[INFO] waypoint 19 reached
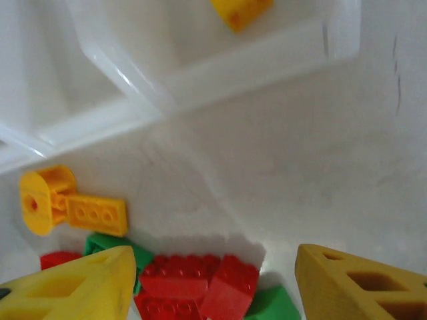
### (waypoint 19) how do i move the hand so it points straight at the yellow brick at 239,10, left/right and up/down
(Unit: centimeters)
1.5 right, 8.4 up

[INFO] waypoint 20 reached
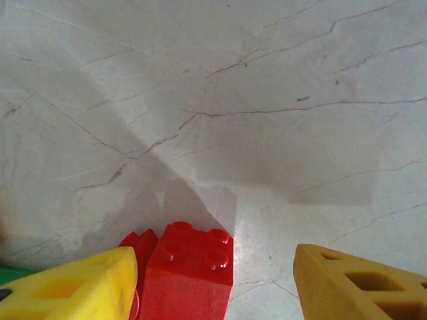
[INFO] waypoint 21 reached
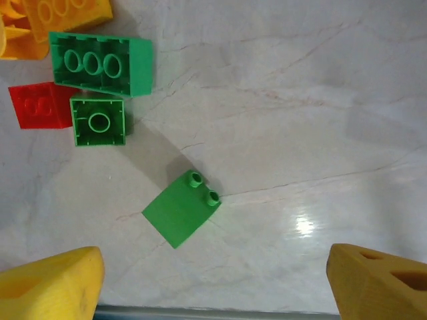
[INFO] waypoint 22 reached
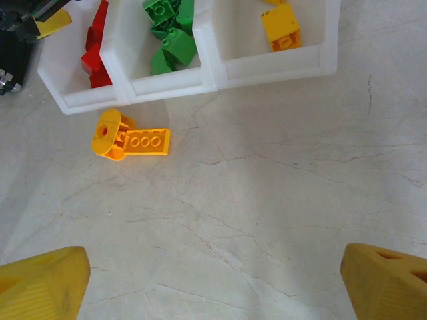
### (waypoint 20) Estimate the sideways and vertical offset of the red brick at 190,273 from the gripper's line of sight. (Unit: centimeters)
0.9 left, 0.4 down

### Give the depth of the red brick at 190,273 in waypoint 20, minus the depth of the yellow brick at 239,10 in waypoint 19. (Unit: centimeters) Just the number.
-6.1

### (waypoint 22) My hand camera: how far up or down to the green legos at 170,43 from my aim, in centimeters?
6.0 up

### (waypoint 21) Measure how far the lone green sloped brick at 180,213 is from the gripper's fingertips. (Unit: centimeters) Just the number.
6.8

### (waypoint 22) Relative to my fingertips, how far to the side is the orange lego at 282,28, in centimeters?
7.2 right

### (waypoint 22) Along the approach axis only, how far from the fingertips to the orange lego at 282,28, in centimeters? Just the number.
23.6

